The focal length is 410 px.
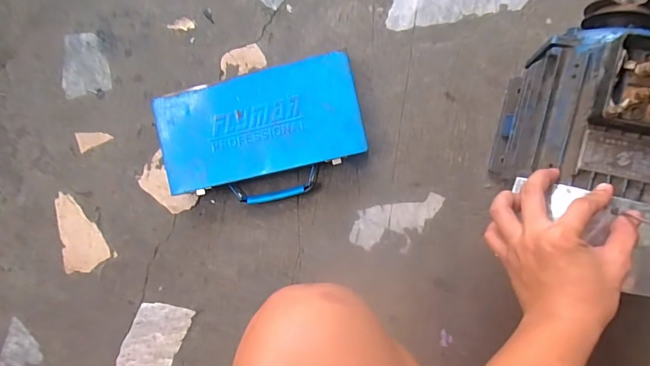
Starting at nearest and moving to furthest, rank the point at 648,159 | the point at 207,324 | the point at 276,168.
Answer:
1. the point at 648,159
2. the point at 276,168
3. the point at 207,324

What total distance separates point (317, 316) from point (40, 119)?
664 mm

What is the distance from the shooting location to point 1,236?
71.7cm

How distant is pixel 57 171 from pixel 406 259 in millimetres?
602

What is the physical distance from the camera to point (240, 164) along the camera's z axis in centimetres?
58.6

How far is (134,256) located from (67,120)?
0.854ft

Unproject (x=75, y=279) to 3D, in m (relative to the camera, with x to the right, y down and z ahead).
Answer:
(-0.419, 0.163, 0.682)

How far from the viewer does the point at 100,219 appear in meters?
0.681

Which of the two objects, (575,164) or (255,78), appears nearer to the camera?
(575,164)

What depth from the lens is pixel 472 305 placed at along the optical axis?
1.940 ft

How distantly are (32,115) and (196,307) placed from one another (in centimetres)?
43.8

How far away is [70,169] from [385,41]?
0.565 meters

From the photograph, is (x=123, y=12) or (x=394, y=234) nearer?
(x=394, y=234)

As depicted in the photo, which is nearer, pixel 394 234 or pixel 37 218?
pixel 394 234

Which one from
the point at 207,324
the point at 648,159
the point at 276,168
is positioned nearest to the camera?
the point at 648,159

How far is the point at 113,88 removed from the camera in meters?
0.680

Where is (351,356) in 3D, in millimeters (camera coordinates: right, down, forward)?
(19, 124, 292)

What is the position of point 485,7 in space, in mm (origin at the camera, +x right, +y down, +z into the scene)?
(234, -256, 591)

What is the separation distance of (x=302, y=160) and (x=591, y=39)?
37.0 cm

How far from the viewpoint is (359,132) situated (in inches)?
22.50

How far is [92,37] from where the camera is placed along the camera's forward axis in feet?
2.234

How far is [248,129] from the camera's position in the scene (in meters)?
0.595

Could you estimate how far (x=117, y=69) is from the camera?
0.678m
